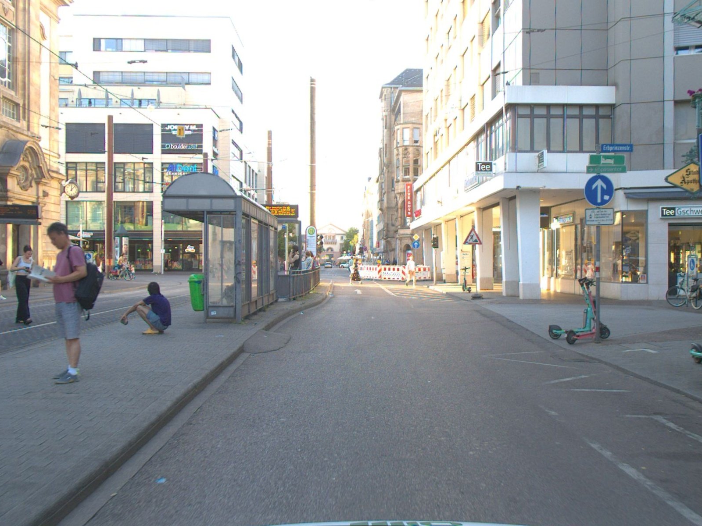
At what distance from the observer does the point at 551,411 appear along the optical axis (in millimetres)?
7348

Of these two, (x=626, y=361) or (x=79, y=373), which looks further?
(x=626, y=361)

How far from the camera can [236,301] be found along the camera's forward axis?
14.9m

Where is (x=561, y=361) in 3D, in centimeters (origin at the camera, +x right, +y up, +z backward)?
(341, -152, -1140)

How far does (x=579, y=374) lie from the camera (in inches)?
389

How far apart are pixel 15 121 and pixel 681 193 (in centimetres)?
3130

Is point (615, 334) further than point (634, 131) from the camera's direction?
No

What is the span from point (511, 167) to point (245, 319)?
15968 mm

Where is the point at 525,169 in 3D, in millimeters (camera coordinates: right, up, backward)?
(6897, 3523, -27758)

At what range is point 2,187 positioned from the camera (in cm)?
3343

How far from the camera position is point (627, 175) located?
1043 inches

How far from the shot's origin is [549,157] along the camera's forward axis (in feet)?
91.2

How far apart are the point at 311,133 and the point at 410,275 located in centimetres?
1391

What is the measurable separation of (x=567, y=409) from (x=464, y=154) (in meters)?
32.1

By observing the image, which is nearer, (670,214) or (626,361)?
(626,361)

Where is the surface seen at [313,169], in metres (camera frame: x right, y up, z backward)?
(-2.49, 5.87, -46.71)

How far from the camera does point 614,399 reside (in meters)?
8.09

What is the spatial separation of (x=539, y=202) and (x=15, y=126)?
86.1 ft

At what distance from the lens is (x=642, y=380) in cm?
958

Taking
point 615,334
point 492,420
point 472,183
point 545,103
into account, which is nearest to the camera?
point 492,420

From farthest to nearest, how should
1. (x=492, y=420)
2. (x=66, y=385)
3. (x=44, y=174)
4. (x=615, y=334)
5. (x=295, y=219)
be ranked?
(x=44, y=174) > (x=295, y=219) > (x=615, y=334) > (x=66, y=385) > (x=492, y=420)

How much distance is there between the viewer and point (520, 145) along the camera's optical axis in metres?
28.0

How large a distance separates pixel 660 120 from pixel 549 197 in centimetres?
630
